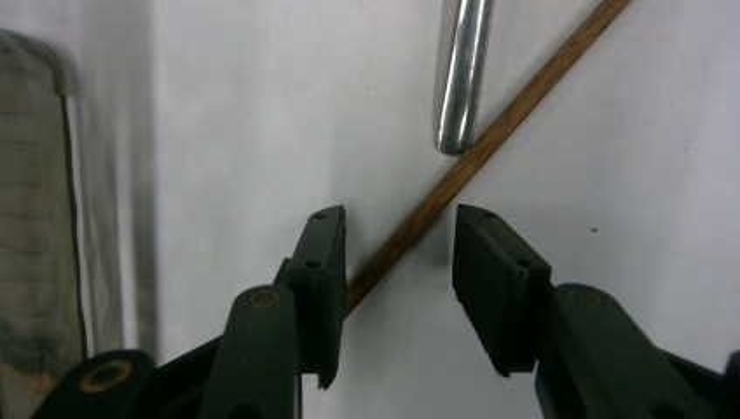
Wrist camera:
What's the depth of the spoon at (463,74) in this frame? about 10.3 centimeters
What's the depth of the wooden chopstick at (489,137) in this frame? about 10.7 centimeters
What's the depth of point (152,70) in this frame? about 10.6 centimeters
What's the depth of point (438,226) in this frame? about 11.3 centimeters
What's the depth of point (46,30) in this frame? about 10.4 centimeters
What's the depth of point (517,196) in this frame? about 11.0 centimeters
